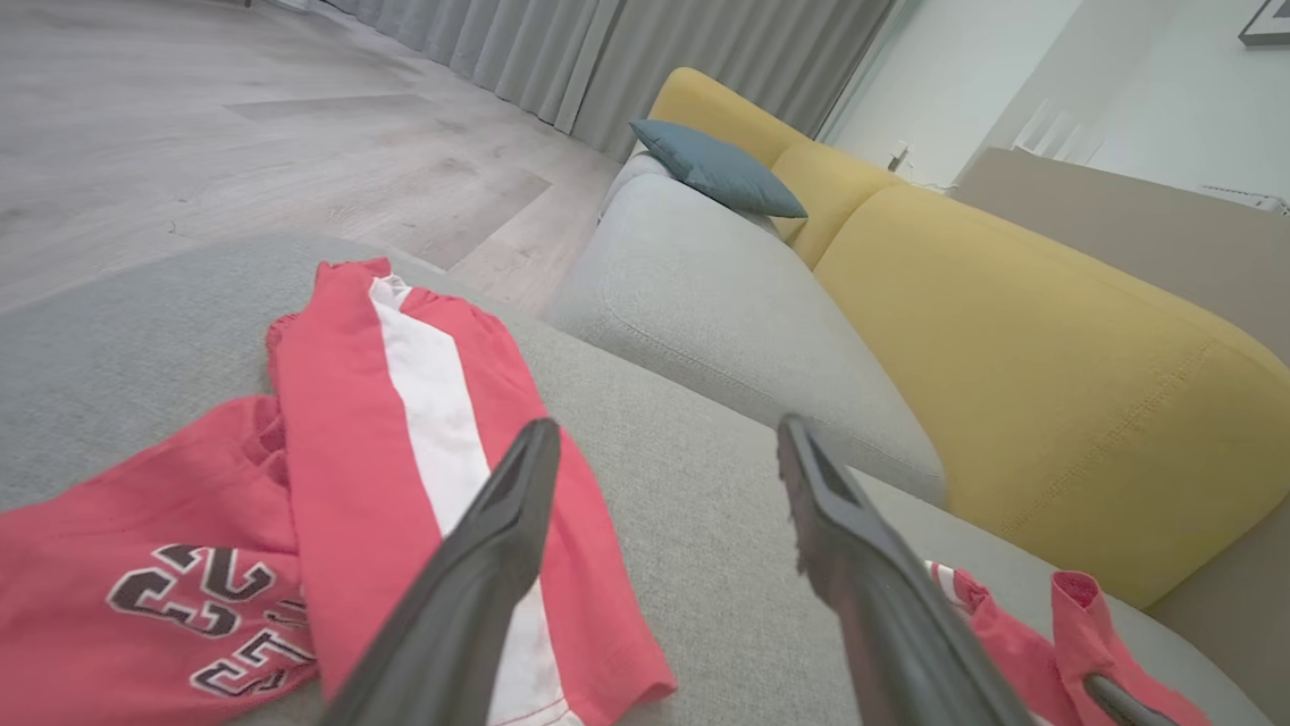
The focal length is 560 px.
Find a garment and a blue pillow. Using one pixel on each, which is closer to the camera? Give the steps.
Garment: pixel (161, 595), depth ~ 14.3 cm
Blue pillow: pixel (706, 164), depth ~ 163.6 cm
Compare the depths: 14.3 < 163.6
Answer: garment
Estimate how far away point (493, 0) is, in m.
3.156
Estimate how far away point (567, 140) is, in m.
3.265
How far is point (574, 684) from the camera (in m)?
0.197
